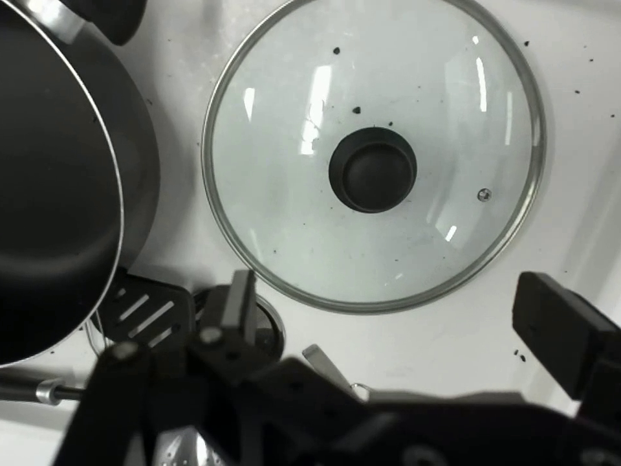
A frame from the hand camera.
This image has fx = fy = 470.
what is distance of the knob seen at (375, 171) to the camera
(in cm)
roughly 31 centimetres
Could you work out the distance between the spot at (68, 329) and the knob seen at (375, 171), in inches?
roughly 9 inches
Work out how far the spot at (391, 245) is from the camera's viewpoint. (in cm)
roughly 38 centimetres
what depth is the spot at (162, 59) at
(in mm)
roughly 341 millimetres
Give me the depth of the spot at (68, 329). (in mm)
roughly 313 millimetres
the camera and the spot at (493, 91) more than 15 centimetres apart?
yep
